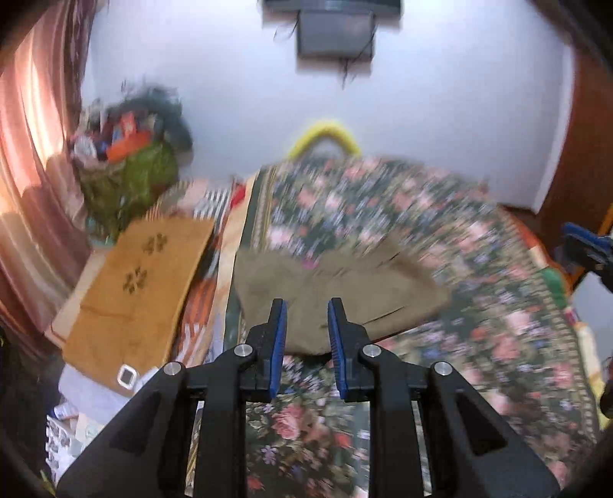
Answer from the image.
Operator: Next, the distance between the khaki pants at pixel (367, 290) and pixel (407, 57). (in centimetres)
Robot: 135.0 cm.
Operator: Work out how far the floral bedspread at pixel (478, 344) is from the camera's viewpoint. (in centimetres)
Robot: 26.9 cm.
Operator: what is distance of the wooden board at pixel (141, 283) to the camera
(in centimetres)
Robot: 45.3 cm.
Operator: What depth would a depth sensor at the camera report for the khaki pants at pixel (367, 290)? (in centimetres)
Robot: 33.4 cm.
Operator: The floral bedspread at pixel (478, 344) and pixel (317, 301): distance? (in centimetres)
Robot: 27.3 cm.
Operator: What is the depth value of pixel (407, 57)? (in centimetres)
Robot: 91.4 cm.
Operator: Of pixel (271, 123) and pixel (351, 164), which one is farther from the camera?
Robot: Pixel (271, 123).
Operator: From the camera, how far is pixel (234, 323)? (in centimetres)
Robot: 36.5 cm.
